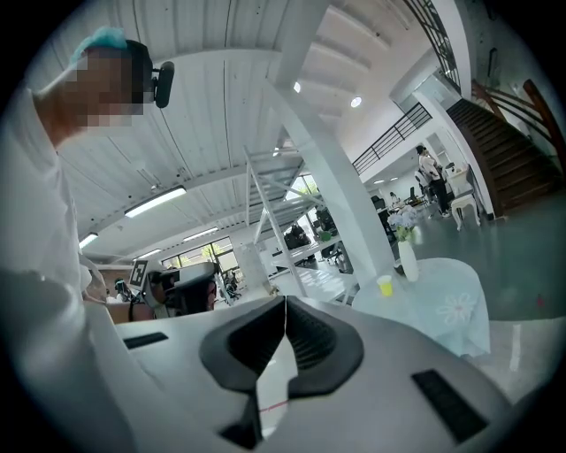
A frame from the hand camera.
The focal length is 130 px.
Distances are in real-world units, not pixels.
### Any idea how far the spot at (201, 216) is from the spot at (279, 282)?
2.97 m

### Depth estimate for the spot at (380, 132), please.
3.97 m

### From where the camera sits, does the spot at (383, 239) lie nearer than the spot at (219, 208)? (yes/no)
yes

### I'd like the distance from the camera to the spot at (201, 216).
3.44 m

### What's the depth to the spot at (279, 282)?
1.96 m

